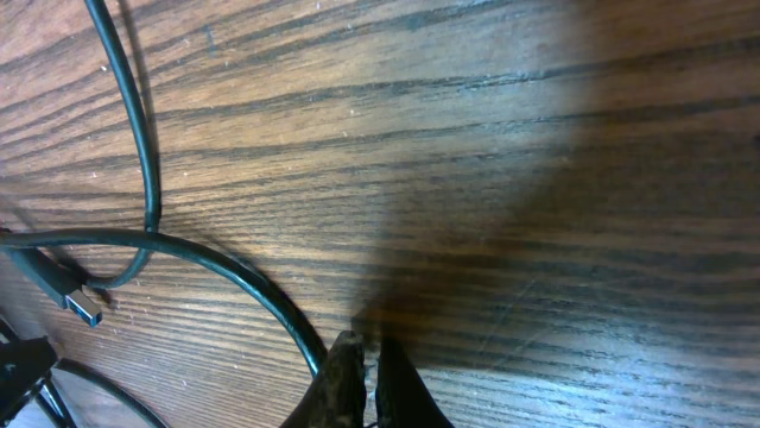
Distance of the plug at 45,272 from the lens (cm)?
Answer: Estimated at 14.8 centimeters.
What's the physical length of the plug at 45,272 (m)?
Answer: I make the plug at 45,272 about 0.040 meters.
